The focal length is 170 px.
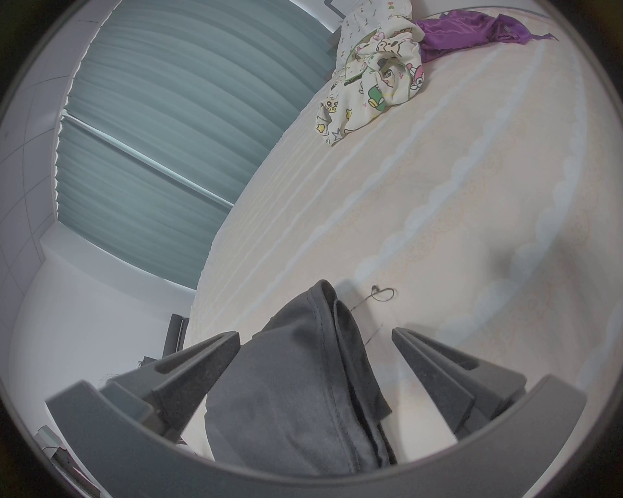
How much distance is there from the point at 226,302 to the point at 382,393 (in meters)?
0.390

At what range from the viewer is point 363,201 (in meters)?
0.167

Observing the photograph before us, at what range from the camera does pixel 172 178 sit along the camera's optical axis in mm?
1216

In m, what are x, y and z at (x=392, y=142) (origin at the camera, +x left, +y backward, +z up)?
(-0.096, -0.167, 0.128)

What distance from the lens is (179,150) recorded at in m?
1.084

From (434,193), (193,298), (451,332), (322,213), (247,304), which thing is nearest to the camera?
(451,332)

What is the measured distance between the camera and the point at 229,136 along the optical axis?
115.4 centimetres

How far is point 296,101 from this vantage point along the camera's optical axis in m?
1.093

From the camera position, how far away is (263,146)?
50.35 inches

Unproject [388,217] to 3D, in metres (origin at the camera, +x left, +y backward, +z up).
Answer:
(-0.067, -0.137, 0.028)

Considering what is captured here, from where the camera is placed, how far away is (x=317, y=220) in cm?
21.8

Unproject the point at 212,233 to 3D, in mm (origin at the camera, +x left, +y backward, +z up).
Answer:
(1100, -1707, 178)

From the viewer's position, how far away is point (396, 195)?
0.455 ft

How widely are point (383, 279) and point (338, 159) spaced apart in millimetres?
209

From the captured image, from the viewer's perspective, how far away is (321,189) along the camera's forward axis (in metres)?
0.245

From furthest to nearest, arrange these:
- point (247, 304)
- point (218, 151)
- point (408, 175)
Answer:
point (218, 151), point (247, 304), point (408, 175)

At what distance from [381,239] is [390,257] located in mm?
19

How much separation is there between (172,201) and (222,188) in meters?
0.565

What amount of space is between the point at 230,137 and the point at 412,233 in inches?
62.11

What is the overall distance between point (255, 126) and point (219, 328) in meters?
1.463

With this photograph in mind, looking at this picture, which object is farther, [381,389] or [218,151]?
[218,151]

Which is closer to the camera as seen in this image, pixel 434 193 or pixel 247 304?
pixel 434 193

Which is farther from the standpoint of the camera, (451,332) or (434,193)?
(434,193)
